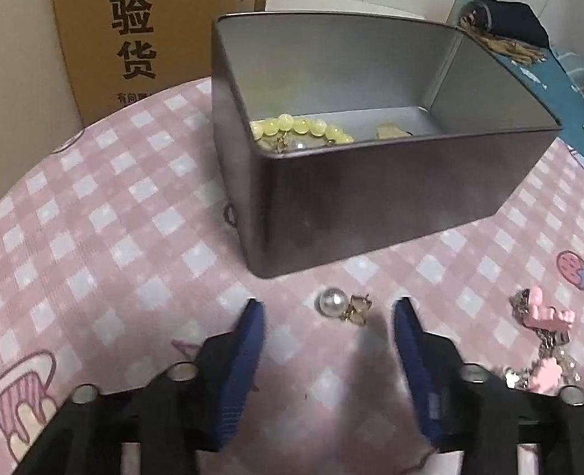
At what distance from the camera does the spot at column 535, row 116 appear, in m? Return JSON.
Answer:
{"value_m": 0.132}
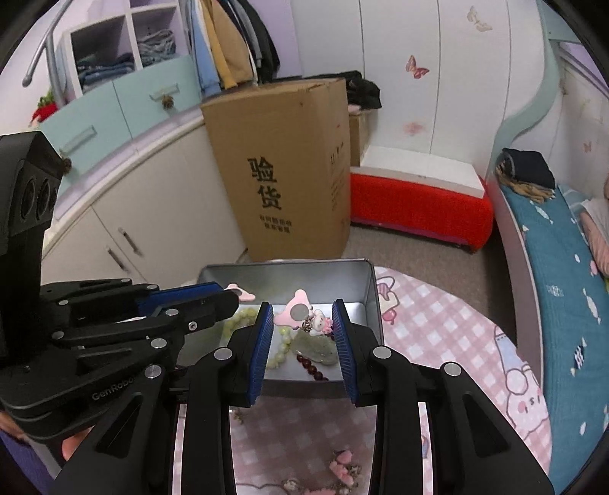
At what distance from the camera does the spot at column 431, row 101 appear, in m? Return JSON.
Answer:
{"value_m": 0.899}
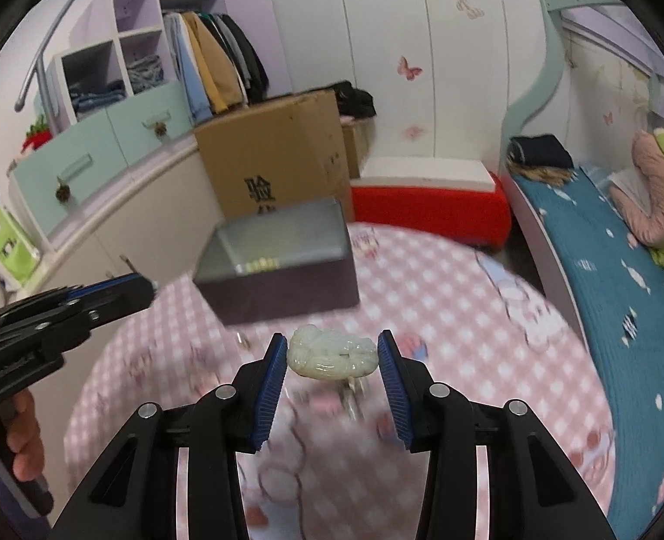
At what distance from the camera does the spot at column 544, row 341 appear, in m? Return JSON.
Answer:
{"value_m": 0.179}
